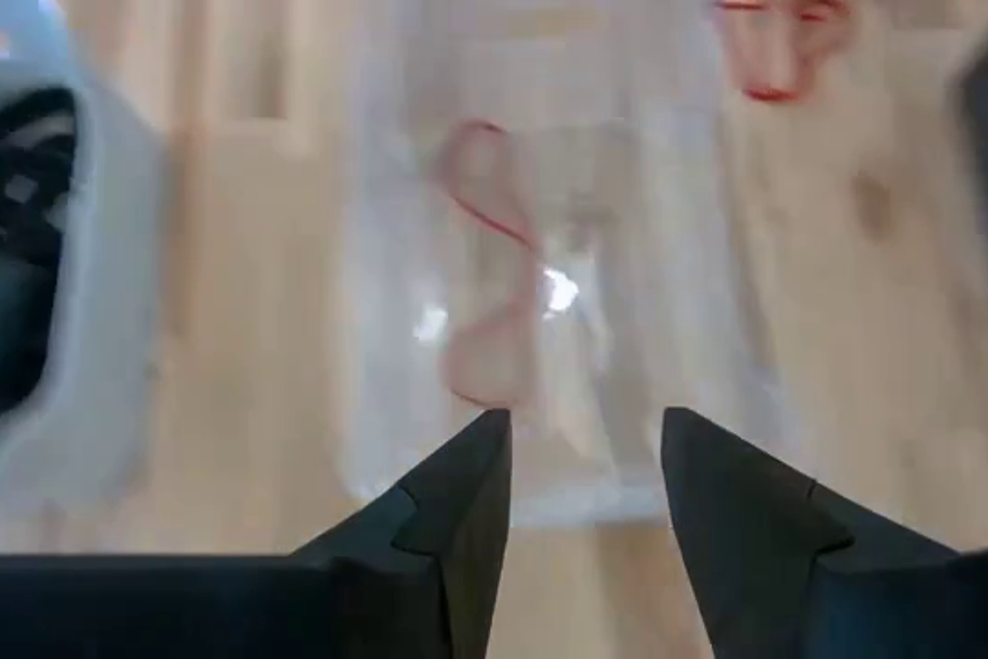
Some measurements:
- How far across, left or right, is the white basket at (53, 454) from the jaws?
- 18.1 cm to the left
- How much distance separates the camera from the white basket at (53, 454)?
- 20.5 cm
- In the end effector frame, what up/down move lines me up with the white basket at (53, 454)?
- 5.4 cm down
